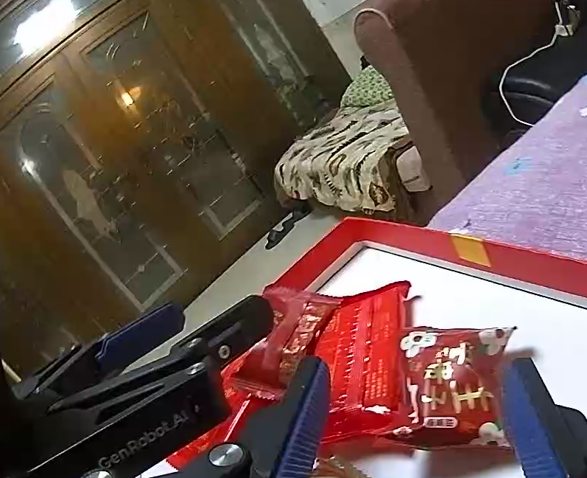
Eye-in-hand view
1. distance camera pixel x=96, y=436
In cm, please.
11.6
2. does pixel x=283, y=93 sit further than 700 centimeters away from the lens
No.
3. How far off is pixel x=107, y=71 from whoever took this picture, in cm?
268.1
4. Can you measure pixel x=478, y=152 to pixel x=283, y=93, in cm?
207.8
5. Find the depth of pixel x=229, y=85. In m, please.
2.989
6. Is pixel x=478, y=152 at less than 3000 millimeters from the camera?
Yes.
